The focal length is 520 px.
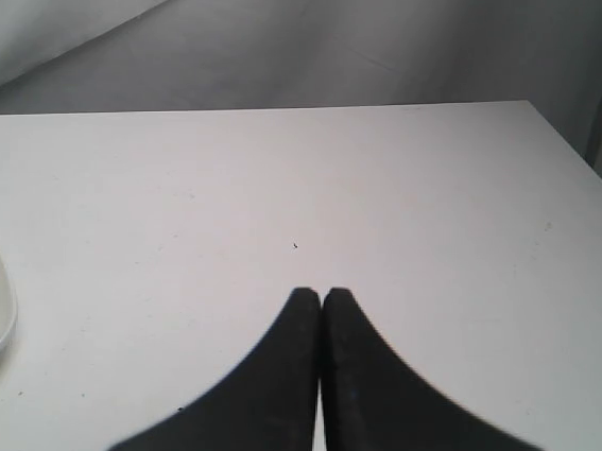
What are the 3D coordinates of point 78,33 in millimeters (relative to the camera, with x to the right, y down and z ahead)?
(-356, -307, 842)

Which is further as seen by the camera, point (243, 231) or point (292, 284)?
point (243, 231)

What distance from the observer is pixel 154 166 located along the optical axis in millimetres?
559

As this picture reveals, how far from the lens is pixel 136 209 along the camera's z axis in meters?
0.494

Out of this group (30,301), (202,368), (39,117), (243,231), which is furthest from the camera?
(39,117)

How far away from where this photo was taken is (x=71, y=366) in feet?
1.149

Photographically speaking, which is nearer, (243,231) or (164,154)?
(243,231)

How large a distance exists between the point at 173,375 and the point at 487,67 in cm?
76.2

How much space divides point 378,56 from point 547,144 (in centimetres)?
37.7

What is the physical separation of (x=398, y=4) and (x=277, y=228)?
0.533 m

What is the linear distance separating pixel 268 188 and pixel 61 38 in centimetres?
54.8

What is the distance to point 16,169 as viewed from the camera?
0.557 m

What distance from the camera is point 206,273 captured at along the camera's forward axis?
42.1cm

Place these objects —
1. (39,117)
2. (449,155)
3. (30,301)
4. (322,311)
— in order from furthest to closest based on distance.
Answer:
(39,117) > (449,155) > (30,301) > (322,311)

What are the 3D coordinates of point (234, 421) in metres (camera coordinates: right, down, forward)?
(-0.008, 0.024, 0.064)

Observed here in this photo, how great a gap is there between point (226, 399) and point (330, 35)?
855 mm

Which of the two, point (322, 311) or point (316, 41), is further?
point (316, 41)

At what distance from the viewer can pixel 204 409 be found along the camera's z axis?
0.225 ft

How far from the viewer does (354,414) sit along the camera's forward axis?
0.067 metres

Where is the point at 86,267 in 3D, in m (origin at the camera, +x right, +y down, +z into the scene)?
(-0.171, 0.034, 0.427)

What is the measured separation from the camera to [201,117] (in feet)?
2.159

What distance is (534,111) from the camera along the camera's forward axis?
66.0 cm

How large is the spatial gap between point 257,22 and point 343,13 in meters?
0.140
